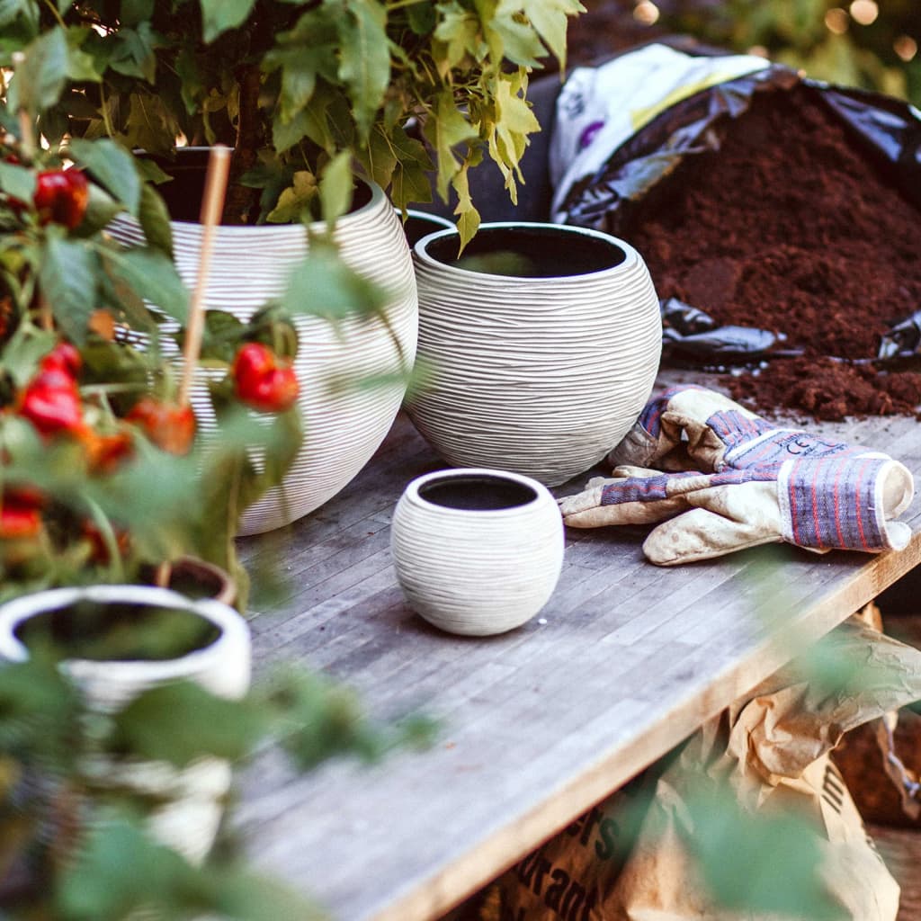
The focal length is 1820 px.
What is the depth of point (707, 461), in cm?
172.8
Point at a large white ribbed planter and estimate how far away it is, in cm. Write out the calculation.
Location: (319, 342)
Edges: (290, 226), (342, 486)
Apparent span = √((342 − 290)² + (486 − 226)²) = 265 px
True span ≈ 22.1 cm
Depth = focal length × true span / apparent span = 1820 × 22.1 / 265 = 151.8 cm
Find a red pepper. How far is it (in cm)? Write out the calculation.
Location: (263, 380)
Edges: (238, 351), (290, 408)
Apparent span = √((290 − 238)² + (408 − 351)²) = 77 px
True span ≈ 5.2 cm
Depth = focal length × true span / apparent span = 1820 × 5.2 / 77 = 122.9 cm
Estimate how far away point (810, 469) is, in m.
1.595
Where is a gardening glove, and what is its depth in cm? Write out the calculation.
Location: (716, 434)
Edges: (630, 429), (881, 454)
Apparent span = √((881 − 630)² + (454 − 429)²) = 252 px
True span ≈ 24.2 cm
Depth = focal length × true span / apparent span = 1820 × 24.2 / 252 = 174.8 cm
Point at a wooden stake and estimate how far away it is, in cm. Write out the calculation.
Location: (201, 284)
Edges: (161, 583), (220, 145)
Apparent span = √((220 − 161)² + (583 − 145)²) = 442 px
True span ≈ 29.8 cm
Depth = focal length × true span / apparent span = 1820 × 29.8 / 442 = 122.7 cm
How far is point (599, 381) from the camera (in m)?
1.678
